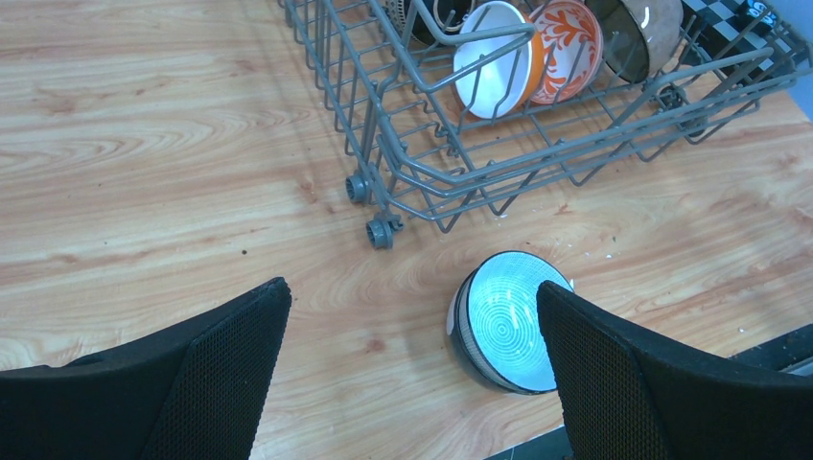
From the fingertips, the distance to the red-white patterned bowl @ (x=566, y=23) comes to 44.0 cm.
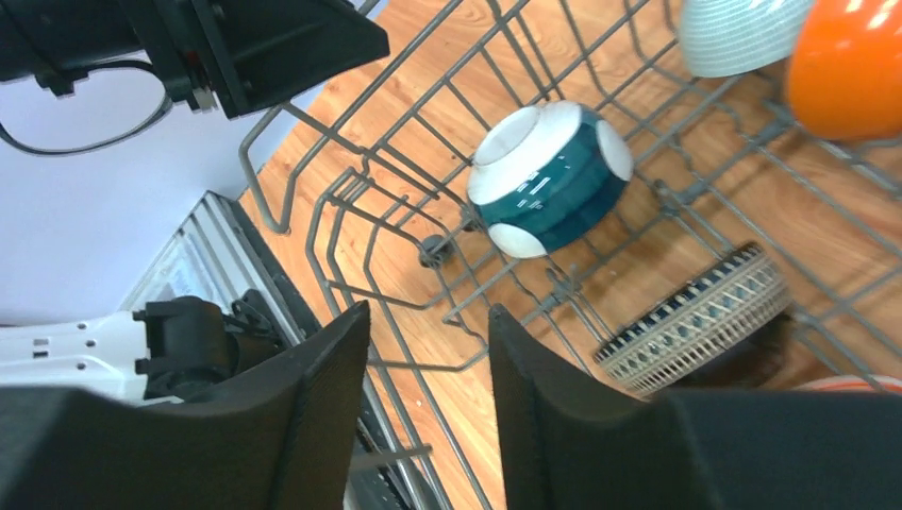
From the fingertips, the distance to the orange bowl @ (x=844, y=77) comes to 25.3 cm.
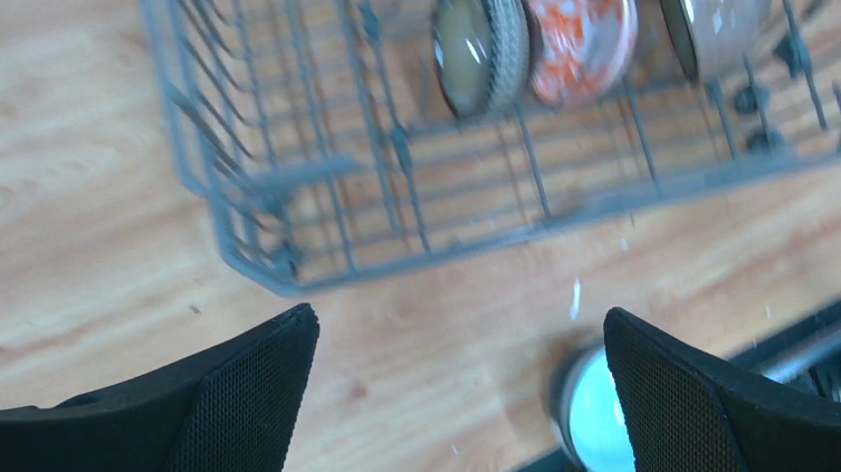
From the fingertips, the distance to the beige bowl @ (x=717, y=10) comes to 33.8 cm.
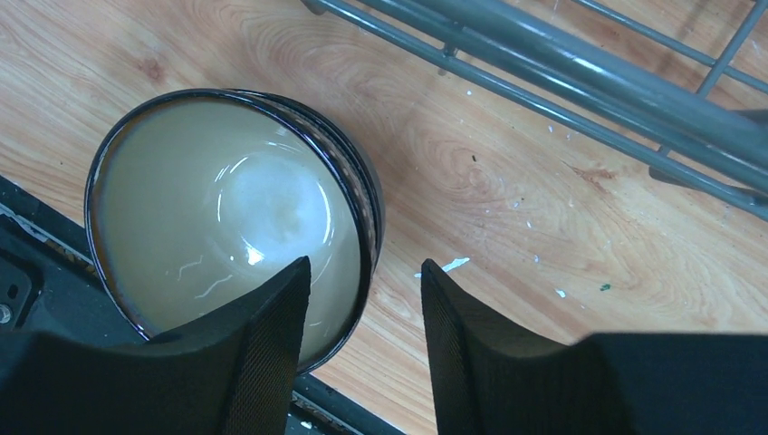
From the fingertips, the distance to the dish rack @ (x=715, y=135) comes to 11.0 cm.
